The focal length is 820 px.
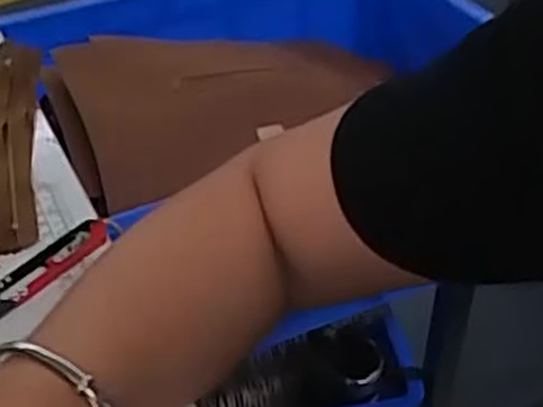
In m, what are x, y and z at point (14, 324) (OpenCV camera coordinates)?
(-0.132, 0.062, 0.416)

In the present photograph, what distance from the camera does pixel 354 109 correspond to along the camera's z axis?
1.189 feet

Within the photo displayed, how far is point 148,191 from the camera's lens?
79.5cm

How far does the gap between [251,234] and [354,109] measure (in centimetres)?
7.1

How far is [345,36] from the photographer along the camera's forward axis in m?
1.14

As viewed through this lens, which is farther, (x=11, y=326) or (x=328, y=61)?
(x=328, y=61)

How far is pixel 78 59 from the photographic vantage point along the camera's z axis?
2.325 feet

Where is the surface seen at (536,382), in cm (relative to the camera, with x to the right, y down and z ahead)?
(30.0, 20.3, 94.7)

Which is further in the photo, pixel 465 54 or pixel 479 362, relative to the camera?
pixel 479 362

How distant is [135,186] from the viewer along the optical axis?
790 millimetres

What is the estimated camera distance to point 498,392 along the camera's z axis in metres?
0.94

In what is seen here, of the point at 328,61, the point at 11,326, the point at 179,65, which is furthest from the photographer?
the point at 328,61

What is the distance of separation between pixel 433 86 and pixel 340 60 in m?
0.53

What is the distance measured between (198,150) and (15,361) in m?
0.51

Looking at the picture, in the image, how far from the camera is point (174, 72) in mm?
736

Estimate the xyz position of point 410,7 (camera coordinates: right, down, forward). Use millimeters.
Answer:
(147, -208, 883)

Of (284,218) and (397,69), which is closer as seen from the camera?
(284,218)

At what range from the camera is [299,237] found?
0.37 meters

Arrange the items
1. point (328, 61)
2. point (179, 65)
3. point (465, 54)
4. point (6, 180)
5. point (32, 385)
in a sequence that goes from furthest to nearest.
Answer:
point (328, 61) → point (179, 65) → point (6, 180) → point (465, 54) → point (32, 385)

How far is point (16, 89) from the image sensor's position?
0.56 meters

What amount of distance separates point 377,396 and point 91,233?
1.653 feet

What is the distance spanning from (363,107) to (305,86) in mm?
446
